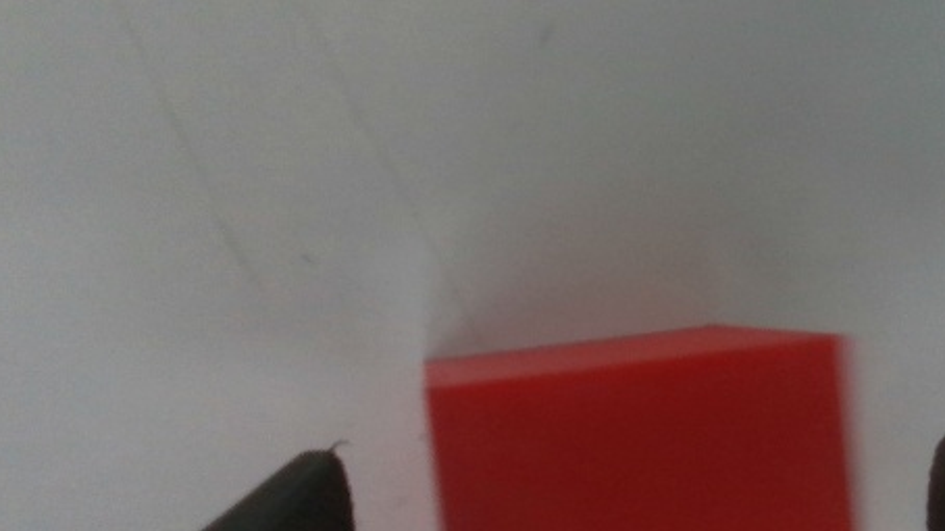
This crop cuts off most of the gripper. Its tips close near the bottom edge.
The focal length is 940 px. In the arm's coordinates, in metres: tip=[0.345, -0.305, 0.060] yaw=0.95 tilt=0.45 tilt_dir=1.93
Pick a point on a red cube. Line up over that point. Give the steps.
Red cube: at (650, 492)
Going straight down, the gripper lands at: (638, 519)
Gap right in the picture ≈ 0.001 m
Gap up in the picture ≈ 0.003 m
Picture right, in the arm's axes = (cos(yaw), sin(yaw)) = (cos(0.95), sin(0.95)) = (0.582, 0.813)
Picture up, in the arm's axes = (-sin(yaw), cos(yaw)) = (-0.813, 0.582)
Move = gap right × picture right + gap up × picture up = 0.001 × (0.582, 0.813) + 0.003 × (-0.813, 0.582) = (-0.002, 0.003) m
New position = tip + move = (0.345, -0.305) + (-0.002, 0.003) = (0.343, -0.302) m
Length of the move = √((-0.002)² + 0.003²) = 0.004 m
Lined up before moving (within 0.02 m)? 0.004 < 0.02, so yes
